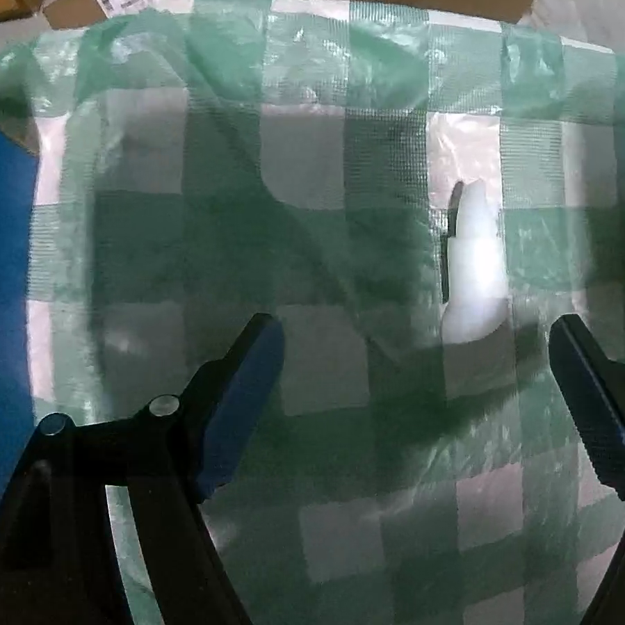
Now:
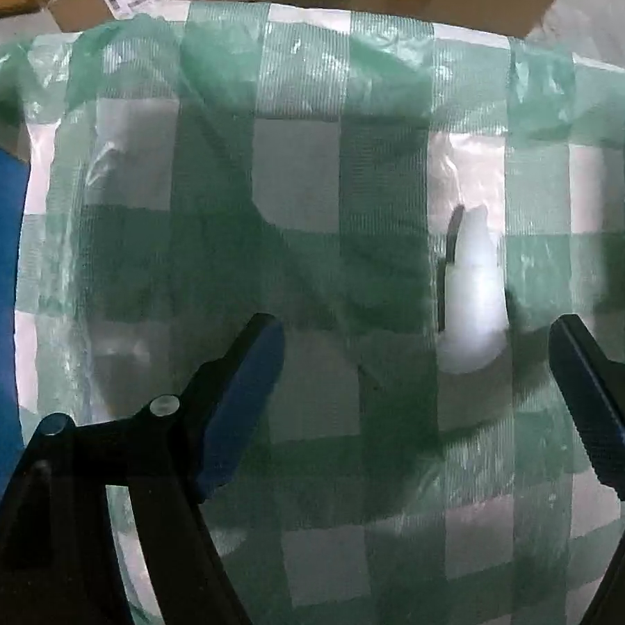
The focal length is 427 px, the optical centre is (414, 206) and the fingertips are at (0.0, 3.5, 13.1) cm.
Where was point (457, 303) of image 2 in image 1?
[460, 275]
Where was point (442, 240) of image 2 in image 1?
[443, 215]
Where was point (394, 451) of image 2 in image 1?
[404, 421]
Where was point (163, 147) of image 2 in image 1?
[173, 133]
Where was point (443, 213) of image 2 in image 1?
[443, 189]
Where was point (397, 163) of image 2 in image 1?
[398, 142]
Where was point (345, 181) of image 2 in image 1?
[349, 161]
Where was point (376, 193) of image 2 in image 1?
[380, 172]
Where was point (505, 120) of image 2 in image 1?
[500, 100]
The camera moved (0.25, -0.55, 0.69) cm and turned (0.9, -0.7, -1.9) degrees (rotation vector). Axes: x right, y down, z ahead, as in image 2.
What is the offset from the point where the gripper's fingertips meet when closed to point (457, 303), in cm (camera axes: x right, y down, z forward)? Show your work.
In image 1: (460, 275)
Lens distortion: too large to triangulate
Estimated depth ≈ 13.0 cm
Right of the camera = (x - centre x) × depth / focal length = (457 - 414) × 13.0 / 427 = 1.3 cm
Down from the camera = (y - centre y) × depth / focal length = (303 - 206) × 13.0 / 427 = 3.0 cm
Offset = (right, down, depth) - fingertips = (1.3, 3.0, 13.0) - (0.0, 3.5, 13.1) = (1.3, -0.5, -0.1) cm
Between the fingers? yes
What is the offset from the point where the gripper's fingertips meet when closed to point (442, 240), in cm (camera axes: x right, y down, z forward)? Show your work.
In image 1: (443, 215)
Lens distortion: small
Corrected for the turn = (443, 215) rotated by (-0.9, 0.7, 1.9) degrees = (448, 223)
Disparity in y = 223 - 240 = -17 px
Pixels from centre = 223 - 206 = 17 px
Depth = (focal length × move down - pixels from centre × move ahead) / disparity = (427 × (-0.55) - 17 × 0.69) / (-17) = (-234.85 - 11.73) / (-17) = -246.58 / (-17) = 14.5 cm
Right of the camera = (x - centre x) × depth / focal length = (442 - 414) × 14.5 / 427 = 1.0 cm
Down from the camera = (y - centre y) × depth / focal length = (240 - 206) × 14.5 / 427 = 1.2 cm
Offset = (right, down, depth) - fingertips = (1.0, 1.2, 14.5) - (0.0, 3.5, 13.1) = (1.0, -2.3, 1.4) cm
Between the fingers? no
